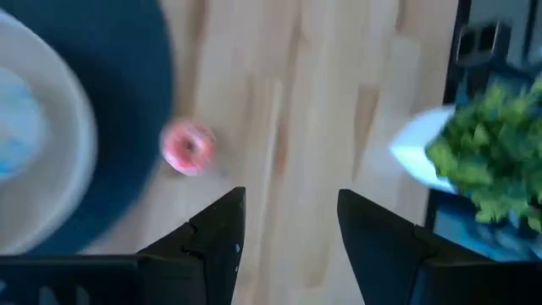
Q1. Teleop here, how wide is the small pink donut so I can set the jaws in centimeters?
A1. About 5.0 cm.

